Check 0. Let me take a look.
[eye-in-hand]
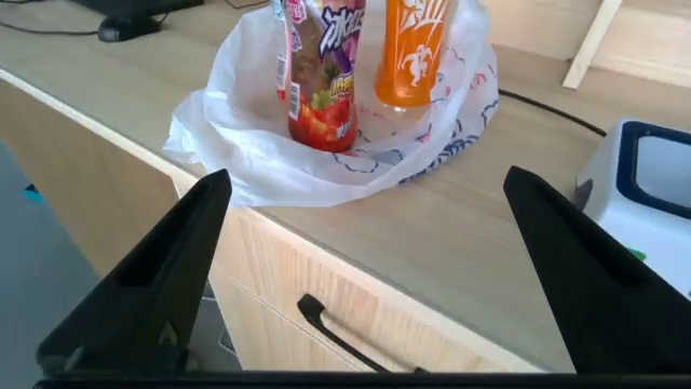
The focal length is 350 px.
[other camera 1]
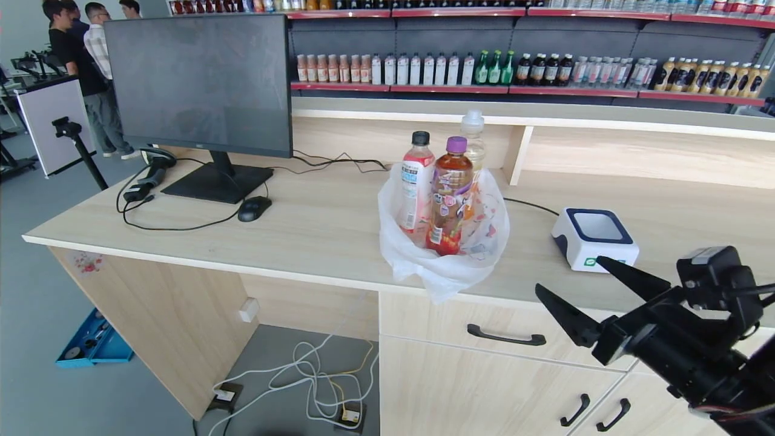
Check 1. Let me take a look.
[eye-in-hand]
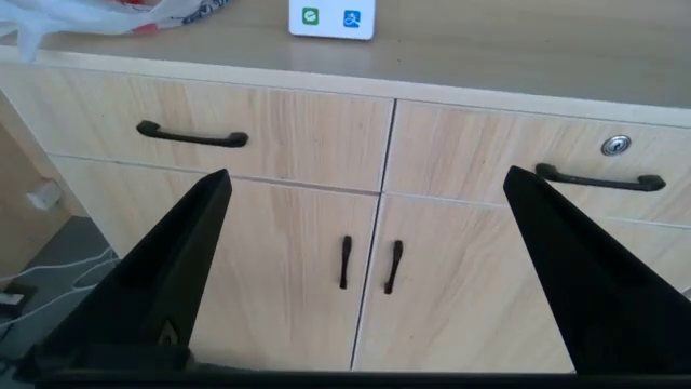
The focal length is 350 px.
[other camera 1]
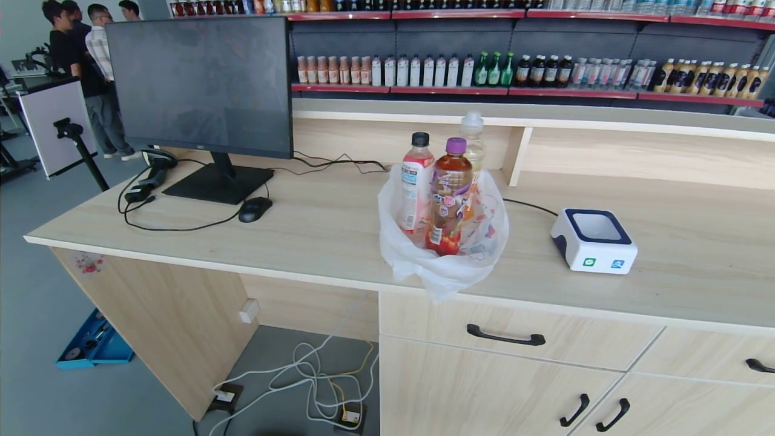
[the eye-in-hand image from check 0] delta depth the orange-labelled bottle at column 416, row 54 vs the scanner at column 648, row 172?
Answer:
Roughly 111 millimetres.
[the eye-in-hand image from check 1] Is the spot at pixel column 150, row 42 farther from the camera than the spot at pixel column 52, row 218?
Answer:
No.
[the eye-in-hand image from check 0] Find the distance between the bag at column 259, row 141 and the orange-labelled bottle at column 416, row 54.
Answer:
Roughly 188 millimetres.
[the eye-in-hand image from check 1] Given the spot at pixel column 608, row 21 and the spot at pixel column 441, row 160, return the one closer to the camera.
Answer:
The spot at pixel column 441, row 160.
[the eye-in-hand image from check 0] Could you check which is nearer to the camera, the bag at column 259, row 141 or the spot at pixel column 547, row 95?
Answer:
The bag at column 259, row 141.
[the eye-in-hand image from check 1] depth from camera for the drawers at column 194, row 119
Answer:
Roughly 393 millimetres.
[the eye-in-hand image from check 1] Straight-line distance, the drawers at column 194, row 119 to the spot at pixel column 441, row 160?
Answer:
Roughly 281 millimetres.
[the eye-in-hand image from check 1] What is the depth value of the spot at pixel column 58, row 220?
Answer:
Roughly 1371 millimetres.
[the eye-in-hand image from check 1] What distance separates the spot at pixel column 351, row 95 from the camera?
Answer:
Roughly 350 millimetres.
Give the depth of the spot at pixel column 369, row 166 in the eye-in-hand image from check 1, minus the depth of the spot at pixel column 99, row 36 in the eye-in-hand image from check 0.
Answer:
-113 millimetres.
